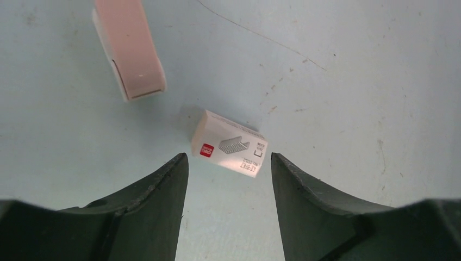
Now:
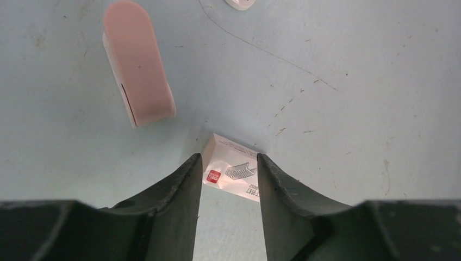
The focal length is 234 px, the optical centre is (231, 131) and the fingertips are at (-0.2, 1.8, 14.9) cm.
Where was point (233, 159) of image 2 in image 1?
[225, 133]
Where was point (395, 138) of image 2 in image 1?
[387, 118]
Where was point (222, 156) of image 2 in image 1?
[214, 131]
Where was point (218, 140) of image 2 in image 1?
[210, 115]
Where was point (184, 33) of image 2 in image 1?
[172, 14]
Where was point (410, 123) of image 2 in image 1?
[401, 103]
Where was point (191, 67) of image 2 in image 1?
[180, 45]
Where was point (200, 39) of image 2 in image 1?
[188, 20]
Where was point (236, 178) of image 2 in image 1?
[229, 152]
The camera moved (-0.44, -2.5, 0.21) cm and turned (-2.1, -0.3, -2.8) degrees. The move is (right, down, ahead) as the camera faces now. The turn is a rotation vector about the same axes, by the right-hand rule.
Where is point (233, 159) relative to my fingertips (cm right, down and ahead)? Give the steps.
Match in image 1: (225, 133)
Lens distortion: small
Without the rotation = (225, 133) rotated by (2.1, 0.3, 2.8) degrees = (226, 124)
Parallax in y = 124 - 159 = -35 px
Pixels from centre = 124 - 131 = -7 px
Depth = (focal length · move down - pixels from centre · move ahead) / parallax = (234 · (-2.5) - (-7) · 0.21) / (-35) = (-585 - (-1.47)) / (-35) = -583.53 / (-35) = 16.7 cm
Right of the camera = (x - centre x) · depth / focal length = (233 - 231) · 16.7 / 234 = 0.1 cm
Down from the camera = (y - centre y) · depth / focal length = (159 - 131) · 16.7 / 234 = 2.0 cm
Offset = (right, down, depth) - fingertips = (0.1, 2.0, 16.7) - (-0.2, 1.8, 14.9) = (0.3, 0.2, 1.8) cm
Is that point where the fingertips would close? maybe
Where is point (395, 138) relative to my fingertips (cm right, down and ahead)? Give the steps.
Match in image 1: (387, 118)
Lens distortion: small
Without the rotation = (387, 118) rotated by (2.1, 0.3, 2.8) degrees = (390, 117)
Parallax in y = 117 - 138 = -21 px
Pixels from centre = 117 - 131 = -14 px
Depth = (focal length · move down - pixels from centre · move ahead) / parallax = (234 · (-2.5) - (-14) · 0.21) / (-21) = (-585 - (-2.94)) / (-21) = -582.06 / (-21) = 27.7 cm
Right of the camera ≈ 19.6 cm
Down from the camera ≈ 0.8 cm
Offset = (right, down, depth) - fingertips = (19.6, 0.8, 27.7) - (-0.2, 1.8, 14.9) = (19.8, -1.0, 12.8) cm
Is that point where the fingertips would close? no
